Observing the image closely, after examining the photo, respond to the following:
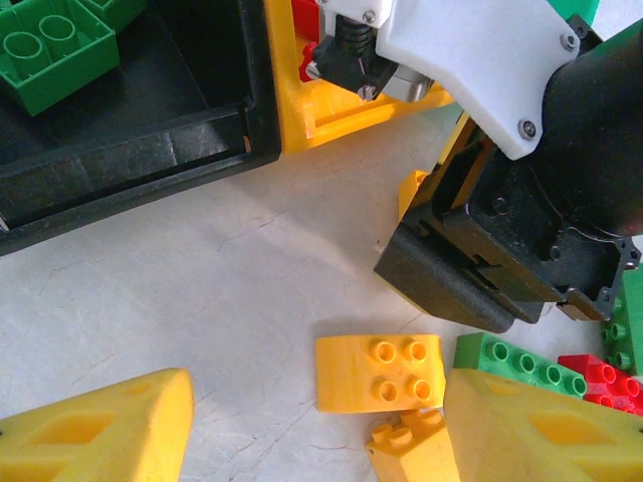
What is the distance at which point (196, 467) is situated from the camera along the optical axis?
152 millimetres

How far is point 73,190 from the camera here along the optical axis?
0.445ft

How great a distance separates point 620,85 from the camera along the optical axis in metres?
0.093

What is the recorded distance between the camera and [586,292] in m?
0.117

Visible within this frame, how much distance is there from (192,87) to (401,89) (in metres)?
0.122

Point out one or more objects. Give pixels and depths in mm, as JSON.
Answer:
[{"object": "green brick", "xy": [45, 45], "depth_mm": 161}, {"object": "stud-up yellow brick", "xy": [379, 373], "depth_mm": 165}, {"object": "tabletop", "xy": [251, 271], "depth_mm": 183}]

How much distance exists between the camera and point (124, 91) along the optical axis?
0.189m

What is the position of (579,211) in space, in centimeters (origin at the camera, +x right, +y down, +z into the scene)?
(7.5, -0.9, 11.1)

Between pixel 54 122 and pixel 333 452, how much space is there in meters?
0.190

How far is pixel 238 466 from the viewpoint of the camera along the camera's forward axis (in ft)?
0.513

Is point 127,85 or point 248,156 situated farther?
point 127,85

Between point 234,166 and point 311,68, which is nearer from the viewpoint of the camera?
point 311,68

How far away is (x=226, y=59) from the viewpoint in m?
0.162

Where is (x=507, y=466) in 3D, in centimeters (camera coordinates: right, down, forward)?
(3.2, 3.7, 6.4)

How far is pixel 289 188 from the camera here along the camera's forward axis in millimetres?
204

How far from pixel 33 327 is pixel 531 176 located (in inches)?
7.19

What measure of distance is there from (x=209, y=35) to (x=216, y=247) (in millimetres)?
92

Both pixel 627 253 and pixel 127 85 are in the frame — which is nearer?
pixel 627 253
